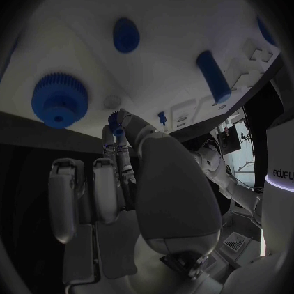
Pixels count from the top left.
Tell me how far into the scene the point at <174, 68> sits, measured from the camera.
about 7.4 cm

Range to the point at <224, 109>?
about 22.7 cm

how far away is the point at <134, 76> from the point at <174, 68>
about 3.7 cm

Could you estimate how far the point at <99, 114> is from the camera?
about 12.3 cm

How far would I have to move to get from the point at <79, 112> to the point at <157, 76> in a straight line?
about 8.5 cm

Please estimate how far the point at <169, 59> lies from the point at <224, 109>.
about 27.8 cm

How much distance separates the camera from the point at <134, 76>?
about 7.4 cm

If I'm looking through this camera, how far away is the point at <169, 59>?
about 6.5 cm

